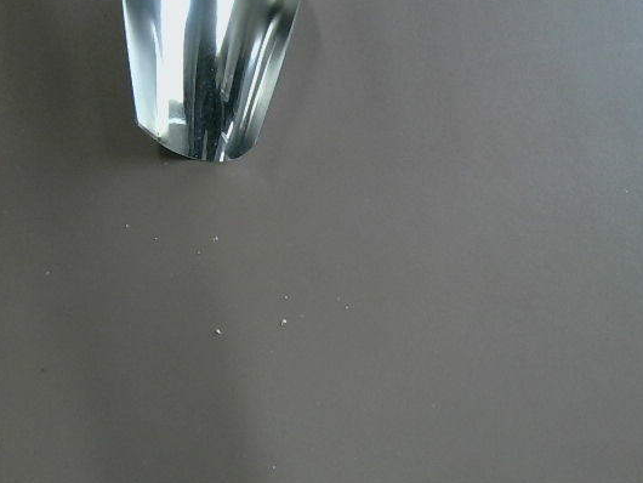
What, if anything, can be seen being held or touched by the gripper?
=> Unclear; no gripper fingers are visible, only a shiny metal scoop
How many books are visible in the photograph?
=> There are no books visible in the photograph.
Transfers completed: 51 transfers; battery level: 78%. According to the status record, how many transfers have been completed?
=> 51 transfers
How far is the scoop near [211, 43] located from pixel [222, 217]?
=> 0.100 m
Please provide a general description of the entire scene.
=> A shiny, curved metal scoop-like object extends into view from the top edge, left of centre. Beneath it is a plain, dull grey-brown surface with a few tiny pale specks scattered across it. The rest of the surface is empty.
